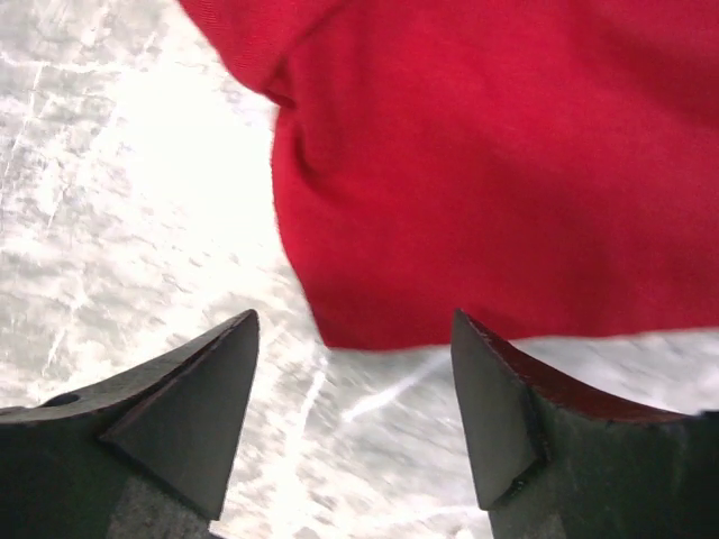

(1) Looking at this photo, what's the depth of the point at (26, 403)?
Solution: Roughly 21.9 cm from the viewpoint.
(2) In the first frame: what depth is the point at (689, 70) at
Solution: Somewhere near 13.3 cm.
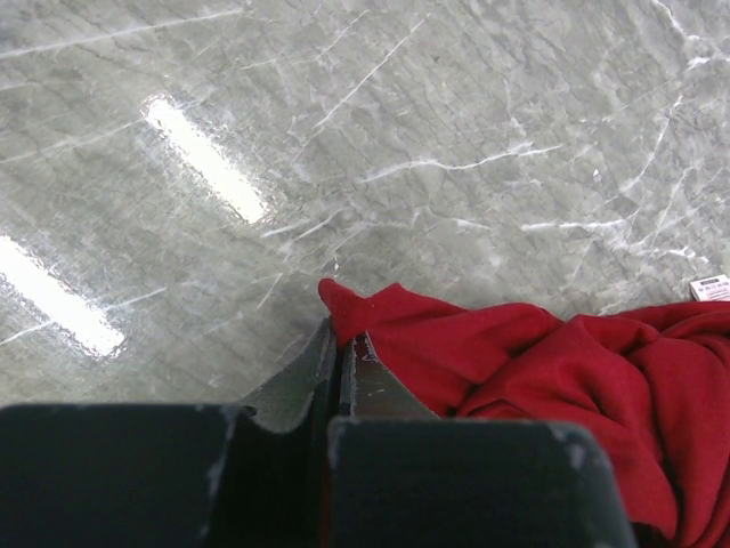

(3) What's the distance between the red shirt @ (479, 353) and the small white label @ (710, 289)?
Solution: They're about 22.5 cm apart.
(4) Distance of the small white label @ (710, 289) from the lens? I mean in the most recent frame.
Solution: I'd estimate 32.4 cm.
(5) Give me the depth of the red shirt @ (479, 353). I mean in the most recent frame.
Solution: Maybe 22.0 cm.
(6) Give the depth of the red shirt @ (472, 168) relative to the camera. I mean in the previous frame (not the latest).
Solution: 15.1 cm.
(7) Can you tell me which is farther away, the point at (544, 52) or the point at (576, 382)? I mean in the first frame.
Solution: It's the point at (544, 52).
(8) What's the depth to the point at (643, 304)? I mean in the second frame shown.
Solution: It's 30.1 cm away.
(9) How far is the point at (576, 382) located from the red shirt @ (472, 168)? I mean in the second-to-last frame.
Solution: 8.5 cm
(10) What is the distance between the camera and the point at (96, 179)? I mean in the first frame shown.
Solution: The depth is 17.4 cm.
